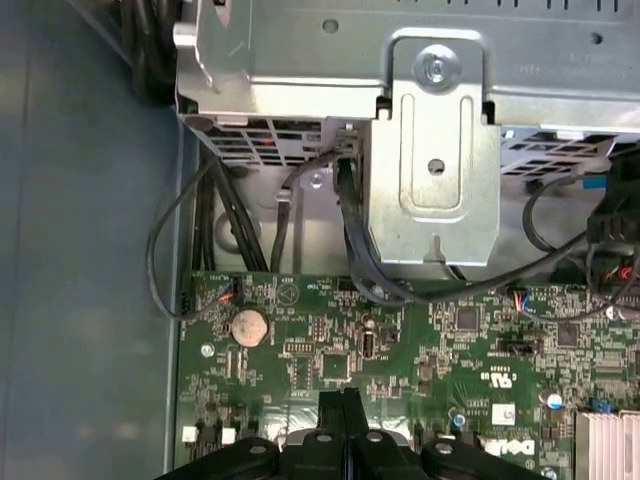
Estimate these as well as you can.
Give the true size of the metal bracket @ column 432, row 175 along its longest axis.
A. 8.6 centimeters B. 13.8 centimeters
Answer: A
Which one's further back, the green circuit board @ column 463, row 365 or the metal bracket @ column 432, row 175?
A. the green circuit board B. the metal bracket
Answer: A
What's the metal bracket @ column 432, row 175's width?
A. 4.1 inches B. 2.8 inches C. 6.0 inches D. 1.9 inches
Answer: D
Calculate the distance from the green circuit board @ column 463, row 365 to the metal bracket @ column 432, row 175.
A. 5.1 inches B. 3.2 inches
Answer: A
